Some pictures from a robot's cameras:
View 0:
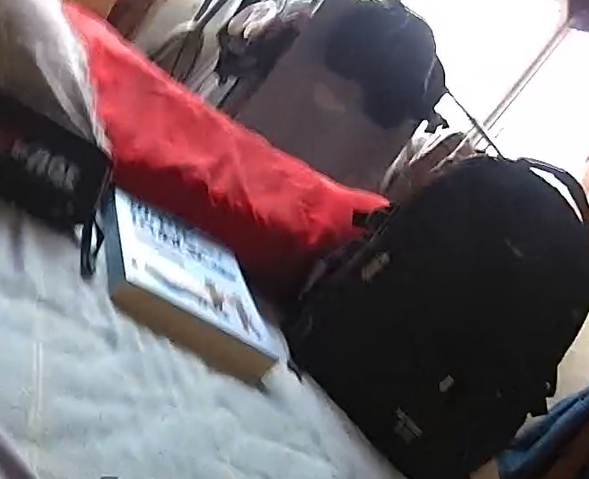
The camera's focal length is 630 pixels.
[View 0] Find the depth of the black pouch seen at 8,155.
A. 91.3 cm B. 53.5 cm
B
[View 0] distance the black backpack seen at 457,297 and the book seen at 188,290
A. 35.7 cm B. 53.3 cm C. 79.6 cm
A
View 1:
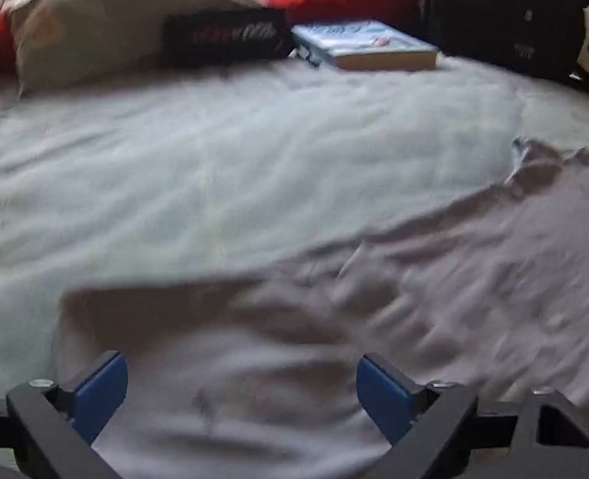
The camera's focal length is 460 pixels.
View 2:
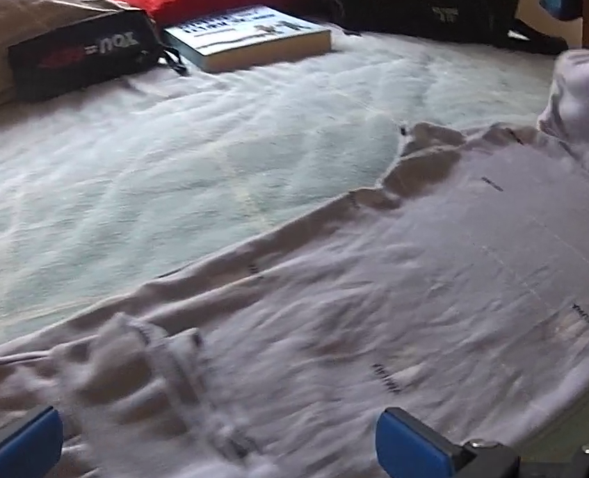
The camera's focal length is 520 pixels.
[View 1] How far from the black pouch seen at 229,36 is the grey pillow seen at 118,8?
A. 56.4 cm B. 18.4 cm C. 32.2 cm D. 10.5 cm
B
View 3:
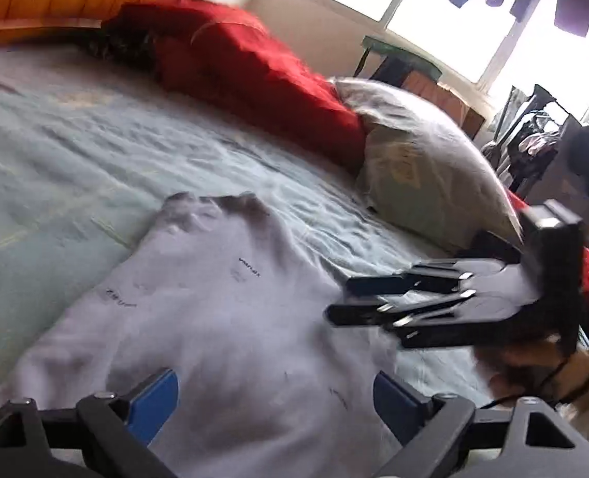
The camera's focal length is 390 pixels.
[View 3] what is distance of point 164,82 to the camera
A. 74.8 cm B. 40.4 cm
A
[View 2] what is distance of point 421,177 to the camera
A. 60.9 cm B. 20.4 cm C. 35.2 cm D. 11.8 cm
C
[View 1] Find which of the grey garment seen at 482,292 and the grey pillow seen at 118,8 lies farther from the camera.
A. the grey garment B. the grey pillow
B
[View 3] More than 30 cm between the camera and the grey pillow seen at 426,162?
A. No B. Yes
B
